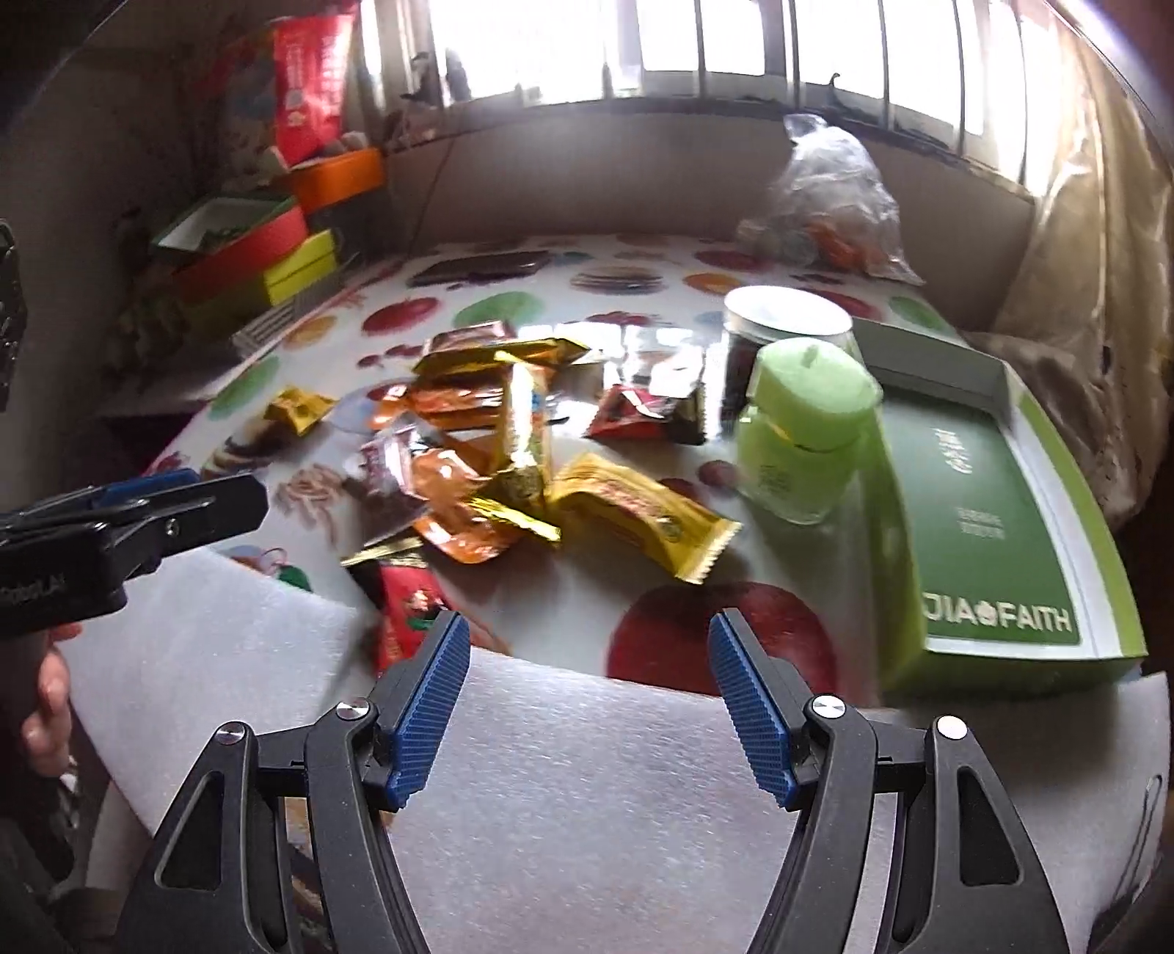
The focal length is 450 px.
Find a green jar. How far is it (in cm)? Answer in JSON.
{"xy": [813, 398], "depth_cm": 14.3}
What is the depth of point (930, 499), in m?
0.18
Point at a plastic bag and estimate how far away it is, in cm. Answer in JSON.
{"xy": [833, 213], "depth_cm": 38.5}
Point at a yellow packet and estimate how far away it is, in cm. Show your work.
Pixel: (674, 531)
Opposite edges: (628, 541), (658, 483)
Apparent size = √((658 − 628)² + (541 − 483)²) = 65 px
Physical size ≈ 2.6 cm
Depth = focal length × physical size ÷ apparent size = 450 × 2.6 ÷ 65 = 18.0 cm
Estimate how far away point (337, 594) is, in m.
0.18
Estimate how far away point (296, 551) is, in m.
0.20
